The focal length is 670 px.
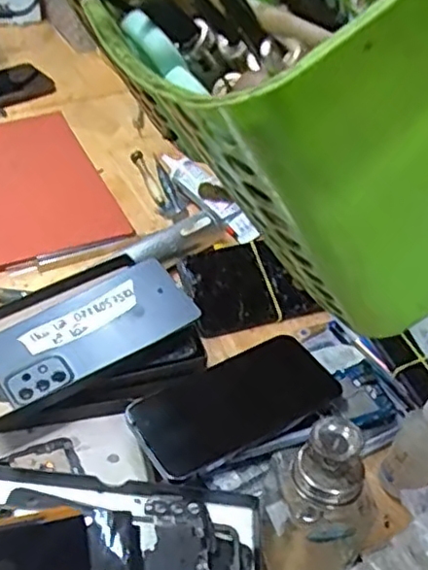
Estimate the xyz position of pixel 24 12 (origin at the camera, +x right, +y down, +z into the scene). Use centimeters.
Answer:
(-25.0, -35.5, 90.8)

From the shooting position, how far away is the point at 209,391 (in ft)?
1.568

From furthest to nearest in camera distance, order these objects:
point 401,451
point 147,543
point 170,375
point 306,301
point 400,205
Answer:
point 306,301, point 170,375, point 401,451, point 147,543, point 400,205

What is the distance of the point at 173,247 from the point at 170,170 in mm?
116

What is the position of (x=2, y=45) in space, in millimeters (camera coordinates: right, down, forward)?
(-271, -304, 877)

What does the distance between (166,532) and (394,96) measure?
0.319 metres

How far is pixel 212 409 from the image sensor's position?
1.523ft

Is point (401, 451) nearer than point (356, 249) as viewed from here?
No

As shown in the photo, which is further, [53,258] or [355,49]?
[53,258]

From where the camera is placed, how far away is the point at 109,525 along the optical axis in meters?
0.391

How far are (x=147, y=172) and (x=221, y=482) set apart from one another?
1.240 feet

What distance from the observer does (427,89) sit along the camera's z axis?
0.154m

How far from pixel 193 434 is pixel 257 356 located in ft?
0.268

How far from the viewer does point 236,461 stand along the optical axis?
441 mm

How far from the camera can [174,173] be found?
26.74 inches

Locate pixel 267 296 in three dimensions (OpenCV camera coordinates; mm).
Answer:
(44, 11, 573)

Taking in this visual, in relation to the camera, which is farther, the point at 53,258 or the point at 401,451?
the point at 53,258

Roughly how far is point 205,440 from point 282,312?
0.165 metres

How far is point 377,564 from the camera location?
356mm

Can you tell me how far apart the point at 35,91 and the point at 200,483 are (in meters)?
0.588

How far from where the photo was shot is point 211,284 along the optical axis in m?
0.567

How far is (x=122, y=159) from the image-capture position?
28.77 inches

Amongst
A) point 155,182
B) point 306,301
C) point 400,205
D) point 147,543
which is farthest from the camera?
point 155,182
